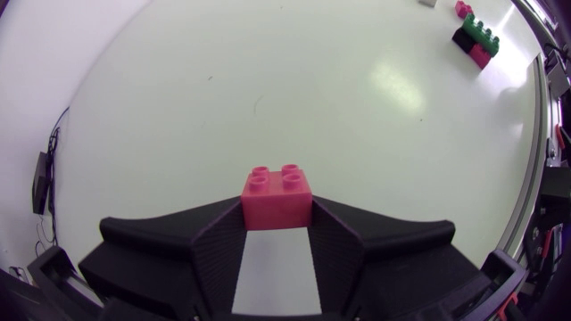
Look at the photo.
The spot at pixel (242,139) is 0.000 m above the table.
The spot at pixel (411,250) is 0.121 m above the table.
